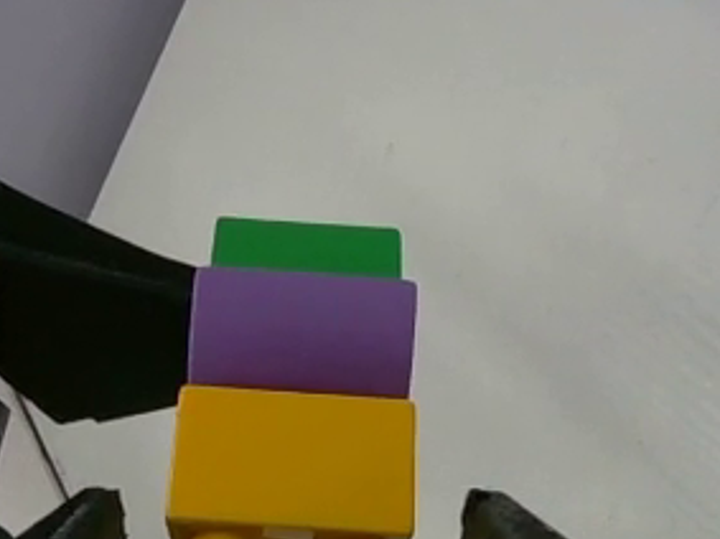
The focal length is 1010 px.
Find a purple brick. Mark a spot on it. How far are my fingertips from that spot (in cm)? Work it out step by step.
Where the fingertips would meet: pixel (289, 510), depth: about 14.9 cm
Purple brick: pixel (273, 329), depth: about 14.3 cm
Forward = object depth - fingertip depth = 14.3 - 14.9 = -0.6 cm
Right of the fingertips: about -0.2 cm
Down from the fingertips: about -2.7 cm
Straight-line distance = sqrt(forward^2 + right^2 + down^2) = sqrt((-0.6)^2 + (-0.2)^2 + (-2.7)^2) = 2.8 cm
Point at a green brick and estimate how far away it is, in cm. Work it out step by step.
Location: (242, 245)
Opposite edges: (215, 240), (400, 253)
Size in the image = sqrt((400 - 215)^2 + (253 - 240)^2) = 185 px
Physical size: about 3.1 cm
Distance from the camera = focal length * physical size / size in the image = 1010 * 3.1 / 185 = 16.9 cm
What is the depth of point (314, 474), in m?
0.129
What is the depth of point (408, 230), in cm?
42.0
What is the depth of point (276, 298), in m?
0.143
